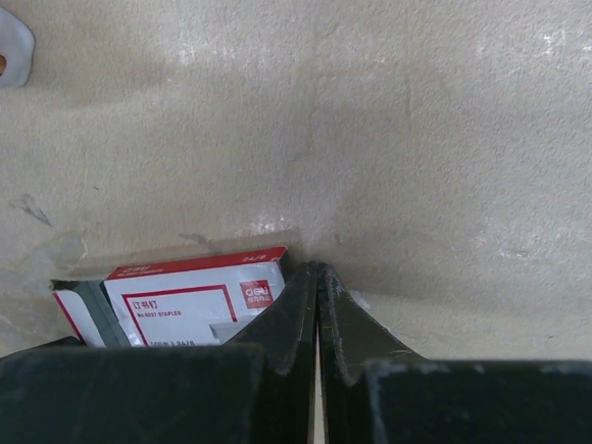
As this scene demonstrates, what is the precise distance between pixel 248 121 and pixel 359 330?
0.253 ft

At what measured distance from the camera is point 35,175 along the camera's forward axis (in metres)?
0.164

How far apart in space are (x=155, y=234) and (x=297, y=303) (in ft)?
0.257

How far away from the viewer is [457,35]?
0.114 m

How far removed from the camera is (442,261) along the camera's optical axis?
0.459 ft

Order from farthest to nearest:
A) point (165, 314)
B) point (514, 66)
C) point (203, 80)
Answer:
point (165, 314)
point (203, 80)
point (514, 66)

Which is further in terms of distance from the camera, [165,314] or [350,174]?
[165,314]

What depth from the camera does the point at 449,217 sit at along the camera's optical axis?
134mm

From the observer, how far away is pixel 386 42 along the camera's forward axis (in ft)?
0.391

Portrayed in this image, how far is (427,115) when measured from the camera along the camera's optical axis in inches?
4.88

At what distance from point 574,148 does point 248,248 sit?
10.5cm

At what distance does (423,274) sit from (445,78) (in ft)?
0.202

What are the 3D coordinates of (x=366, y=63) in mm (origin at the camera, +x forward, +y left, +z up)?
(123, -20, 44)

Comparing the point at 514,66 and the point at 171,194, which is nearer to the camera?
the point at 514,66

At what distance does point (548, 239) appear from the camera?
0.129 m

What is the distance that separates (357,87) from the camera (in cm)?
12.6

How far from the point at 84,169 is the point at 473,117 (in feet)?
0.425

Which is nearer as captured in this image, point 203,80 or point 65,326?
point 203,80

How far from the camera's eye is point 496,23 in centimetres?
11.1

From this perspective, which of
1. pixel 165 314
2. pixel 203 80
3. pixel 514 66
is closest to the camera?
pixel 514 66

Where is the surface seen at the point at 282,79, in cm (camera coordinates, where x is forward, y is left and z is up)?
(13.0, 0.4, 4.2)

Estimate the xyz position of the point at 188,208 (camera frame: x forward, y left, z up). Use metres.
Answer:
(0.155, 0.037, 0.005)

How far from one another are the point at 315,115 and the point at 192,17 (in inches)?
1.79
